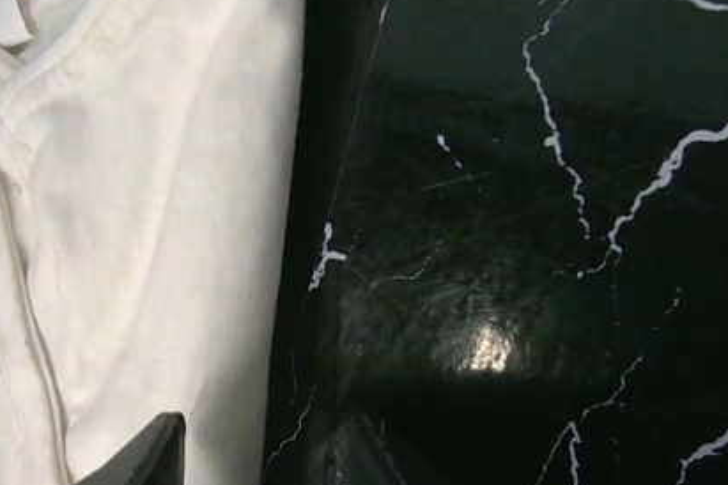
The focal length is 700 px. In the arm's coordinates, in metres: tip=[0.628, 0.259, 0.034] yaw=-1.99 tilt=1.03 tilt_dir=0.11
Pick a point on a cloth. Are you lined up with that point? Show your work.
Cloth: at (75, 87)
Where the gripper would land if lowered straight down: (312, 415)
Error right in the image: about -0.066 m
Error up in the image: about 0.086 m
Image right, in the arm's axes = (cos(yaw), sin(yaw)) = (cos(-1.99), sin(-1.99)) = (-0.407, -0.913)
Image up, in the arm's axes = (-sin(yaw), cos(yaw)) = (0.913, -0.407)
Move = error right * image right + error up * image up = -0.066 * (-0.407, -0.913) + 0.086 * (0.913, -0.407) = (0.105, 0.025) m
Target = tip + move = (0.628, 0.259) + (0.105, 0.025) = (0.733, 0.284) m
Distance to move = sqrt(0.105^2 + 0.025^2) = 0.108 m
Lined up (within 0.02 m)? 0.108 >= 0.02, so no
